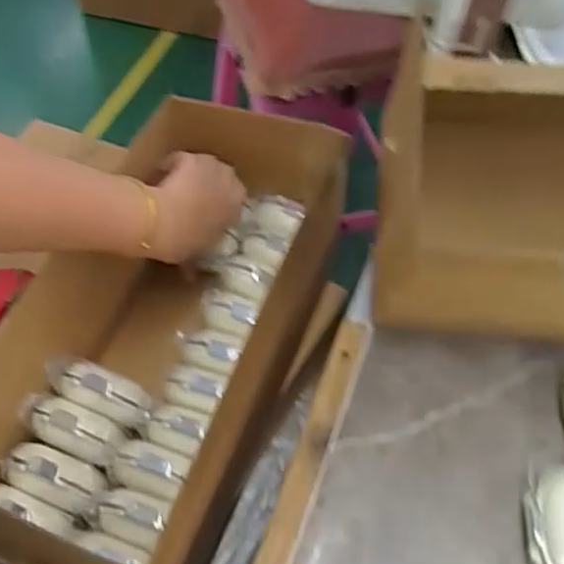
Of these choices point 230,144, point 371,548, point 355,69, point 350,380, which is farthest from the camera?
point 355,69

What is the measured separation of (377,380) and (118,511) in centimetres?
20.3

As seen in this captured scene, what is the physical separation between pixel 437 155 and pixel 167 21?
5.068 feet

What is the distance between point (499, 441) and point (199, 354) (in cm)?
23.3

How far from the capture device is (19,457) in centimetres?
44.8

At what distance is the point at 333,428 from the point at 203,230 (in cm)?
21.2

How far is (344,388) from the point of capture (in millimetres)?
434

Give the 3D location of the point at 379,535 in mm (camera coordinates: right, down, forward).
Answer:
(59, 157, 398)

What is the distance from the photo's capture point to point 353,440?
42.7cm

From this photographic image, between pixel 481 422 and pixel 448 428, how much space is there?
0.071 ft

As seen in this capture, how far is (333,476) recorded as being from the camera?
1.351 ft

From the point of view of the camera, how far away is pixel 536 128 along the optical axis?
515 mm

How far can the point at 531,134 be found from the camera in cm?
51.6

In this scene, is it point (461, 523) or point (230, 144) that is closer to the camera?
point (461, 523)

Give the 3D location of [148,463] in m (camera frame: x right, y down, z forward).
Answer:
(-0.098, 0.132, 0.453)

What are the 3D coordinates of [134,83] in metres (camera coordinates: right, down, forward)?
(-0.477, -0.633, 2.055)

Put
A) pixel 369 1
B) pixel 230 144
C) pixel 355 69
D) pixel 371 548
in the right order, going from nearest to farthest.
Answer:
pixel 371 548 → pixel 369 1 → pixel 230 144 → pixel 355 69

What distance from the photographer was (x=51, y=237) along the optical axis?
1.376ft

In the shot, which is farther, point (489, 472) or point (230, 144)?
point (230, 144)

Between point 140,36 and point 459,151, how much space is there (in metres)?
2.060

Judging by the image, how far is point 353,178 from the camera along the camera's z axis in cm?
124.4

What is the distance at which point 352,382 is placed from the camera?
17.35 inches

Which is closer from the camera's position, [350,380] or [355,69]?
[350,380]
